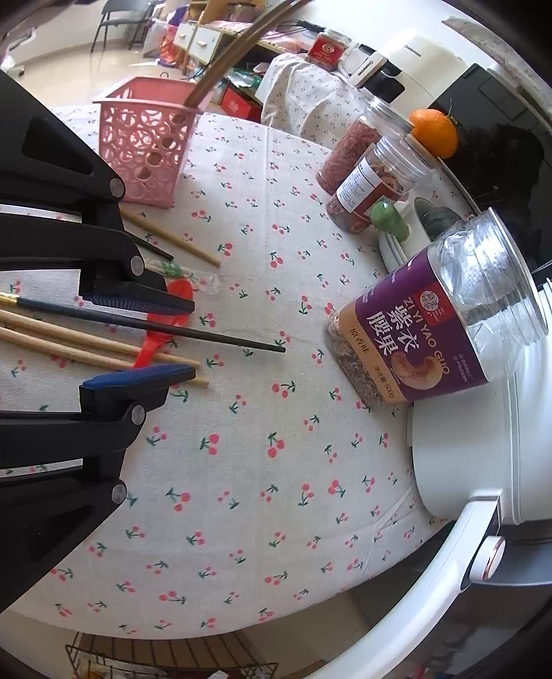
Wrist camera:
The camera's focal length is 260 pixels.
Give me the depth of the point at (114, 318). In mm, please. 151 mm.
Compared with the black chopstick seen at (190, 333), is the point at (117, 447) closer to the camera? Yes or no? Yes.
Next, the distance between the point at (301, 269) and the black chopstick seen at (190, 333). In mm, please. 119 mm.
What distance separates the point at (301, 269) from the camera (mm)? 226 mm.
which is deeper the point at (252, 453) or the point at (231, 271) The point at (231, 271).
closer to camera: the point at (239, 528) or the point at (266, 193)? The point at (239, 528).
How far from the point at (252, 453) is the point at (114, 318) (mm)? 126 mm.
